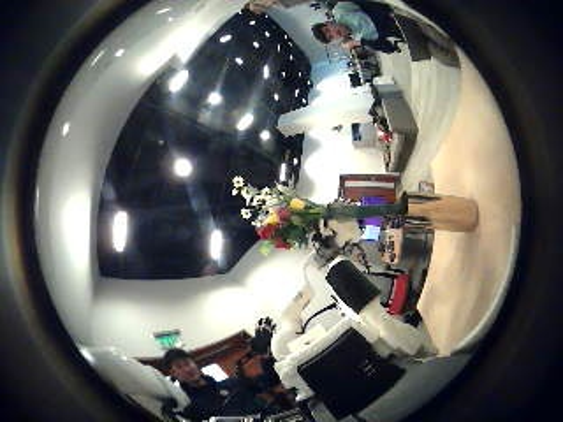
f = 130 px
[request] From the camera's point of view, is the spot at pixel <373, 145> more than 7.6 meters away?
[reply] no
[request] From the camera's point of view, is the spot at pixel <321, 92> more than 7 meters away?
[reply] no
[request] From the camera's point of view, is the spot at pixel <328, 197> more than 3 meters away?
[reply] yes
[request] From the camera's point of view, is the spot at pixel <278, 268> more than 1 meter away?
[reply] yes
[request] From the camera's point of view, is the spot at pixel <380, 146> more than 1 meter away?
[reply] yes
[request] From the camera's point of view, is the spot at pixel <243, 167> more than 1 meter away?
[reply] yes
